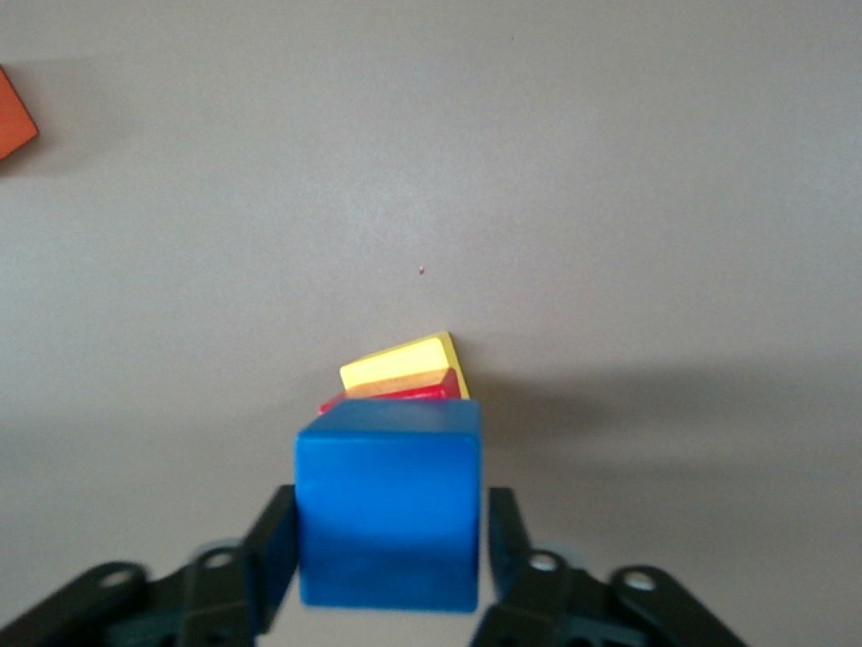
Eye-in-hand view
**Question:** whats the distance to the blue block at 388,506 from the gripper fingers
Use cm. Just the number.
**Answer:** 2.5

